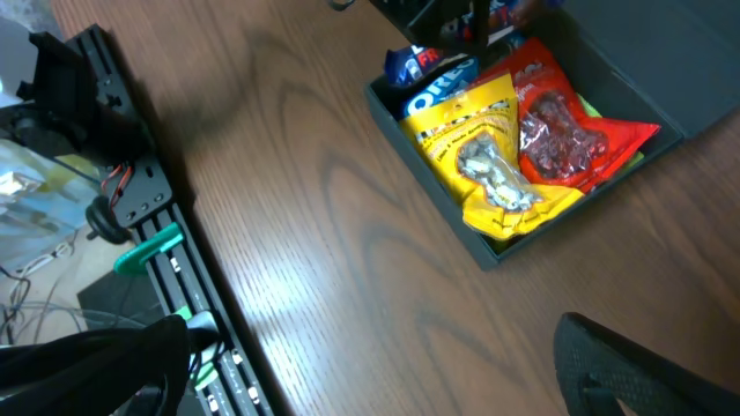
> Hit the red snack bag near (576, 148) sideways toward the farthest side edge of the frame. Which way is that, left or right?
left
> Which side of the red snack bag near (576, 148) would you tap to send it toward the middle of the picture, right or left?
right
